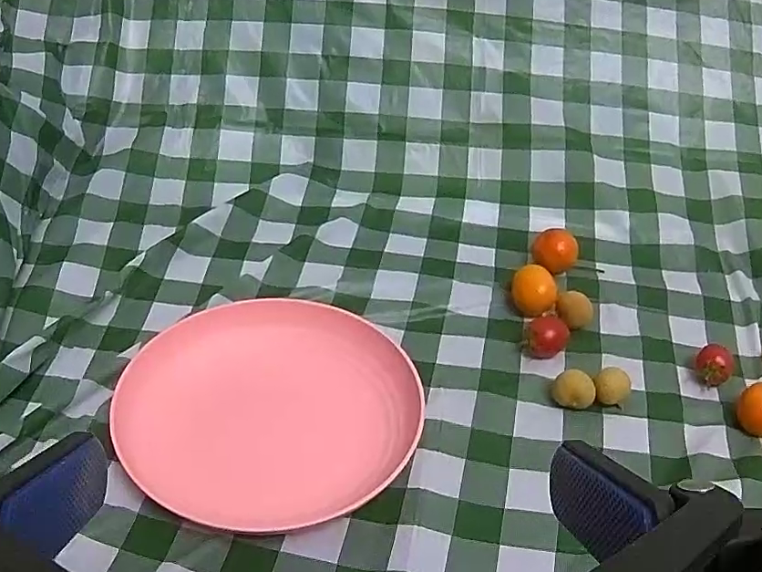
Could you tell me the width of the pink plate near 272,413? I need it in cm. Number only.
20
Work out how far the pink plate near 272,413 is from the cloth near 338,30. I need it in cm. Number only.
40
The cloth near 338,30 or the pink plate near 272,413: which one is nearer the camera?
pink plate
